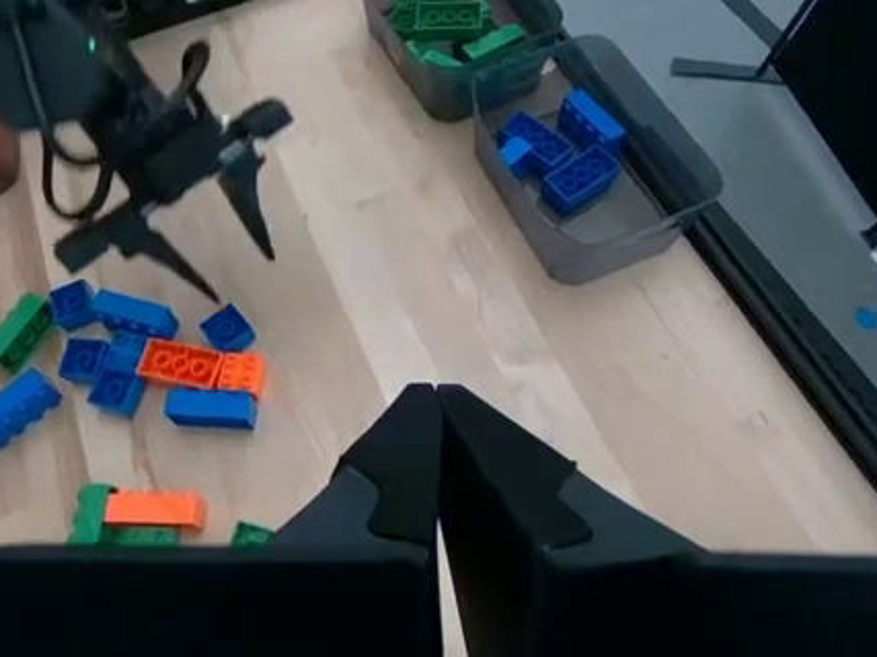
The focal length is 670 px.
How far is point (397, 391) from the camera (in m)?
0.53
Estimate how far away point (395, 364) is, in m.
0.54
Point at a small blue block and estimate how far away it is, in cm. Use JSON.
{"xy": [231, 335], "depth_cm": 53.8}
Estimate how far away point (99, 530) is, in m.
0.47
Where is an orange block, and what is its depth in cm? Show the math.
Location: (175, 362)
Edge pixels: (142, 357), (219, 370)
Span in pixels = sqrt((219 - 142)^2 + (370 - 357)^2) = 78 px
Physical span: about 6.3 cm
Distance = focal length * physical span / span in pixels = 670 * 6.3 / 78 = 54.1 cm
